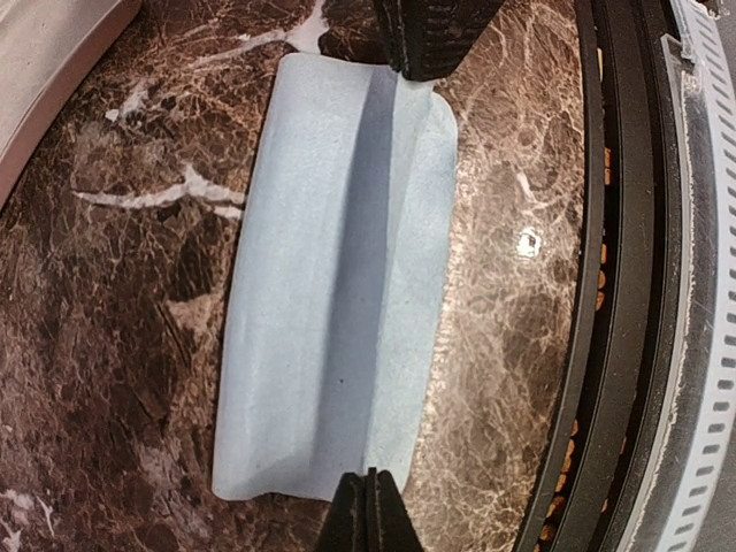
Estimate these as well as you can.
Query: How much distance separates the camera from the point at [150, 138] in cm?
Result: 11.5
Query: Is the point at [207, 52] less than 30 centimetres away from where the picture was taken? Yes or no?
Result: Yes.
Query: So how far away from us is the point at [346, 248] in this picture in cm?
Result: 11.5
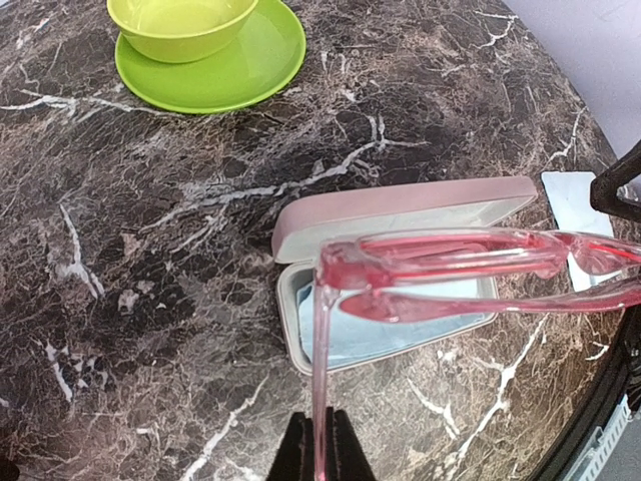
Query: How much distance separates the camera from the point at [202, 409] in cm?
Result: 18.6
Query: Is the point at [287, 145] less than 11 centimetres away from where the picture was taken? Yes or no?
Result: No.
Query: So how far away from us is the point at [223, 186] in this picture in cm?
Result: 22.1
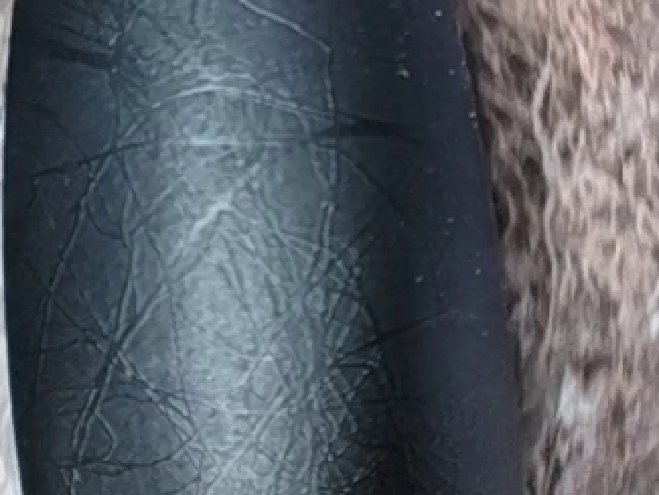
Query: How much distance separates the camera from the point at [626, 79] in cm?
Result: 12.0
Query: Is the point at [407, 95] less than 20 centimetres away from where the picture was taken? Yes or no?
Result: Yes.
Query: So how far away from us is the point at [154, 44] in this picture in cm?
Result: 7.4
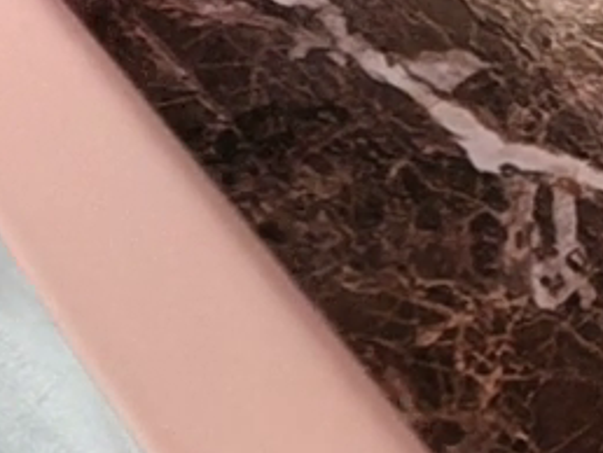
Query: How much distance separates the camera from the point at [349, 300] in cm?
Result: 13.4
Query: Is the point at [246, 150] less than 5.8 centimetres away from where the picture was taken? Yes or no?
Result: No.
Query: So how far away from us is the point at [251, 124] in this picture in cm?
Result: 14.6
